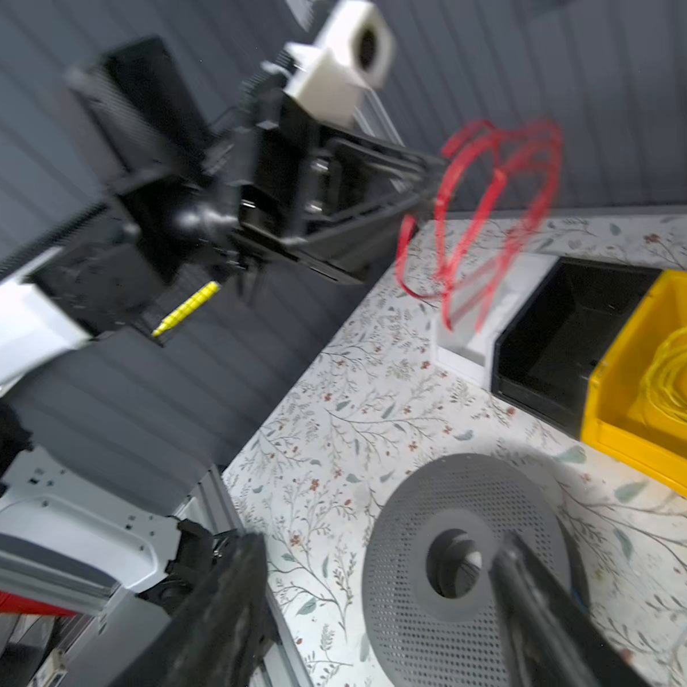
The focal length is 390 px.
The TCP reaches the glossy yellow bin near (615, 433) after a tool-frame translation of 22.3 centimeters to the right, 15.1 centimeters down and 21.9 centimeters forward.
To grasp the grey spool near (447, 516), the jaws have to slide right.
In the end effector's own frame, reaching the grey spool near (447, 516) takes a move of 6.9 centimeters to the right, 23.2 centimeters down and 20.1 centimeters forward.
